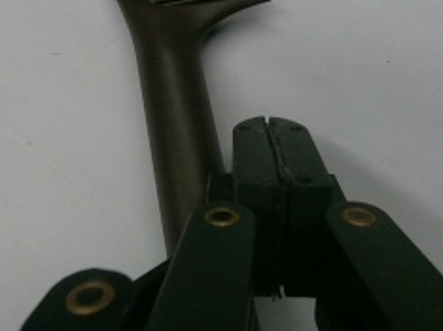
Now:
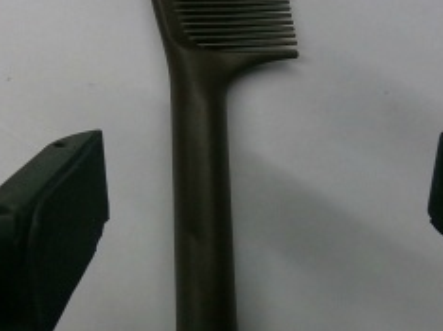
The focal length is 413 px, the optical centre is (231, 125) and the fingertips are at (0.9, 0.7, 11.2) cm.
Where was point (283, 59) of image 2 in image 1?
[256, 6]
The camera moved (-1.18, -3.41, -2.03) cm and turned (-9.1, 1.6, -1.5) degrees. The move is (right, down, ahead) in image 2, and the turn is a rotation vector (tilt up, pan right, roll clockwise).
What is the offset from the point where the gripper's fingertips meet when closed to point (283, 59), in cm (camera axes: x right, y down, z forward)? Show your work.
Match in image 1: (256, 6)
Lens distortion: small
Without the rotation = (256, 6) rotated by (9.1, -1.6, 1.5) degrees = (250, -68)
Parallax in y = -68 - 59 = -127 px
Pixels from centre = -68 - 125 = -193 px
Depth = (focal length * move down - pixels from centre * move ahead) / parallax = (413 * (-3.41) - (-193) * (-2.03)) / (-127) = (-1408.33 - 391.79) / (-127) = -1800.12 / (-127) = 14.2 cm
Right of the camera = (x - centre x) * depth / focal length = (283 - 231) * 14.2 / 413 = 1.8 cm
Down from the camera = (y - centre y) * depth / focal length = (59 - 125) * 14.2 / 413 = -2.3 cm
From the fingertips = (right, down, depth) - fingertips = (1.8, -2.3, 14.2) - (0.9, 0.7, 11.2) = (0.9, -3.0, 3.0) cm
Between the fingers? no
